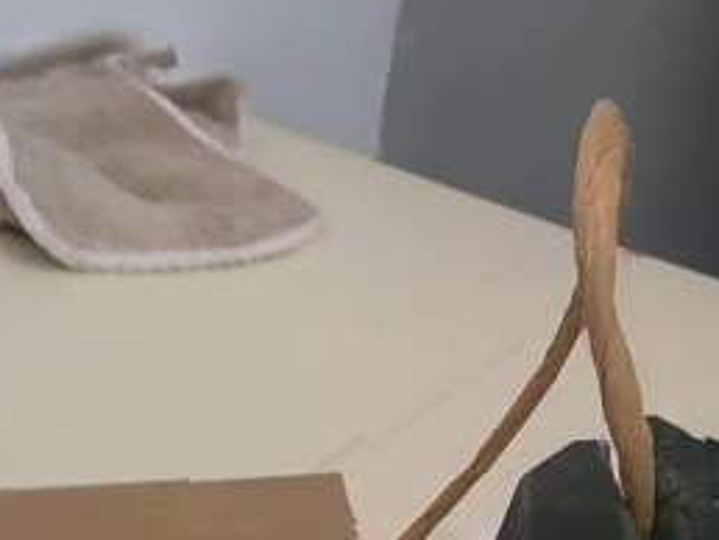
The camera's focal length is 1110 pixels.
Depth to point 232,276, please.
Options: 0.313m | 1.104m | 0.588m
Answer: 0.588m
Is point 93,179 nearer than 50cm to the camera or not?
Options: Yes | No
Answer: No
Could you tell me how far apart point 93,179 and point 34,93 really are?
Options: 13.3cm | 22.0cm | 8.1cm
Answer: 8.1cm
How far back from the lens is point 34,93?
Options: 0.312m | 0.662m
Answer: 0.662m
